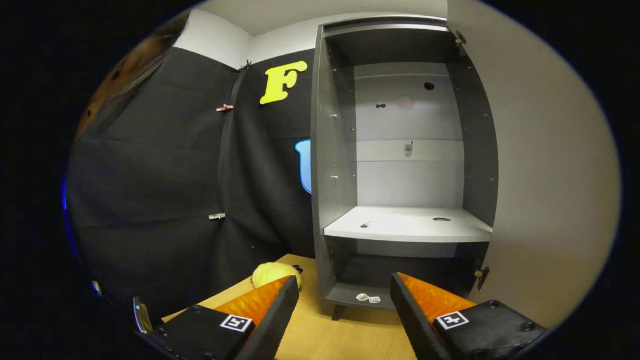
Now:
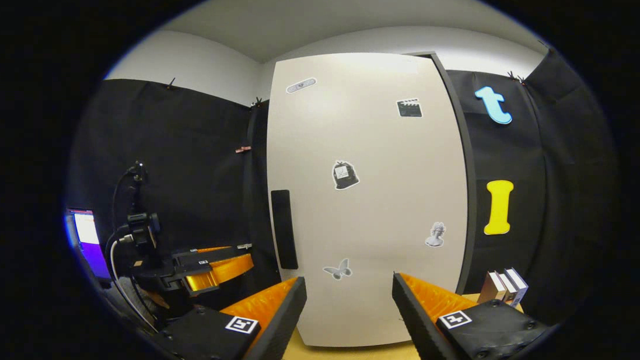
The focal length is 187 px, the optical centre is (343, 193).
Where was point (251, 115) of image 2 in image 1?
[237, 76]
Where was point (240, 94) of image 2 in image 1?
[230, 56]
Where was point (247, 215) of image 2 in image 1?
[222, 181]
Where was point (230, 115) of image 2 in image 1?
[217, 75]
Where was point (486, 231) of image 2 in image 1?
hidden
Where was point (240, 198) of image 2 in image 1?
[216, 161]
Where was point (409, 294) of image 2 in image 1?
on the gripper
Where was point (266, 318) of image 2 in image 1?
on the gripper
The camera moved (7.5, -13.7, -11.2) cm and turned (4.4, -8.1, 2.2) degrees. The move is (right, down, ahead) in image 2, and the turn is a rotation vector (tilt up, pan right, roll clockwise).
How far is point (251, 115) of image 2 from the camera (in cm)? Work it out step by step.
Match in image 1: (237, 76)
Lens distortion: too large to triangulate
Depth ≈ 112.4 cm
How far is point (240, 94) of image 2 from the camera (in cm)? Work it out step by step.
Match in image 1: (230, 56)
Lens distortion: too large to triangulate
Depth ≈ 108.0 cm
